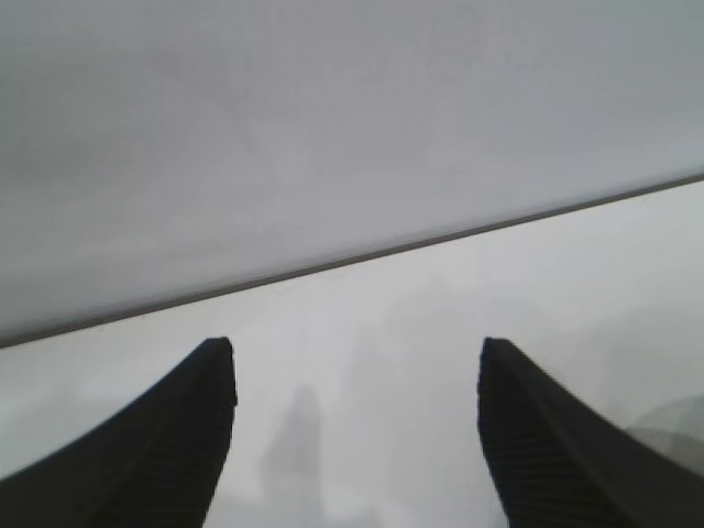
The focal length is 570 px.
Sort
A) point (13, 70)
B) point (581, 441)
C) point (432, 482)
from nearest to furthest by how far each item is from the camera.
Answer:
point (581, 441) < point (13, 70) < point (432, 482)

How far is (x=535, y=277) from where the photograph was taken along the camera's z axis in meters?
0.343

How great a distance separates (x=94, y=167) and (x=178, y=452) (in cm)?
16.4

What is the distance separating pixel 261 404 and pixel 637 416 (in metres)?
0.207

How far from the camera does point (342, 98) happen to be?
236 millimetres

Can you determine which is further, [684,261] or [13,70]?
[684,261]

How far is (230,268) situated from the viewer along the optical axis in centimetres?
31.4

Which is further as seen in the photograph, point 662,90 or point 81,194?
point 662,90

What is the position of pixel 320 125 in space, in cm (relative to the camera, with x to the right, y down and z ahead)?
(-1.7, -5.3, 24.5)

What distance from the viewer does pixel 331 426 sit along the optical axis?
0.914 ft

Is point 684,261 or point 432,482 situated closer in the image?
point 432,482

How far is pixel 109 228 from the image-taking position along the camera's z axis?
0.253m

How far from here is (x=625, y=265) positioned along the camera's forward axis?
36.2 centimetres

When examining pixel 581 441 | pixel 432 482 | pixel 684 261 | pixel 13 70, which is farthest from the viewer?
pixel 684 261

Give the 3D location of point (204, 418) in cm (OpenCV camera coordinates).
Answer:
(-2.7, 3.0, 10.0)

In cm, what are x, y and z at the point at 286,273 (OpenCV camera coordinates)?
(-4.3, 1.4, 33.3)

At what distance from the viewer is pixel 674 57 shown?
0.294 meters

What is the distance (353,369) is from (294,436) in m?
0.045

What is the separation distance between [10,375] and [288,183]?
0.496 ft

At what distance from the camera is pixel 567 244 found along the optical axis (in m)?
0.359

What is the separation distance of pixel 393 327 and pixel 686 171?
0.878 ft

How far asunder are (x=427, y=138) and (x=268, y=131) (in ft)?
0.272

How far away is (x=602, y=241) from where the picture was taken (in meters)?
0.366
